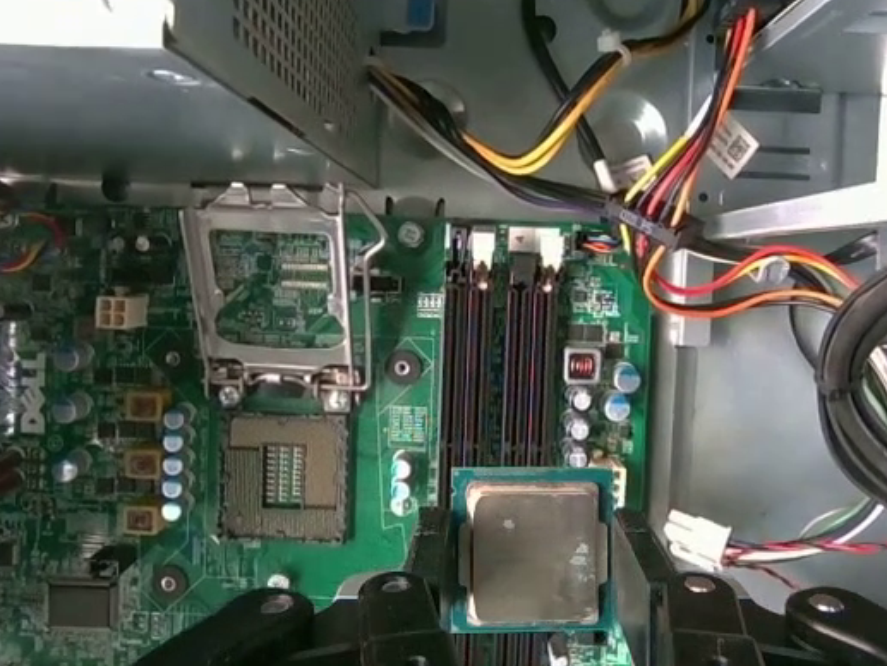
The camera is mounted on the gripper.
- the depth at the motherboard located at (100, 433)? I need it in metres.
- 0.219 metres, roughly.
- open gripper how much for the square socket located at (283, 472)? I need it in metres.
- About 0.040 metres, judging by the image.
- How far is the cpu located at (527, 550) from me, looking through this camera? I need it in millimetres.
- I'd say 155 millimetres.
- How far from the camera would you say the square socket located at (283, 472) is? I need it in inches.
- 8.7 inches, roughly.
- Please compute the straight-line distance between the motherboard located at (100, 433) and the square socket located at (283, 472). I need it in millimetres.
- Roughly 61 millimetres.
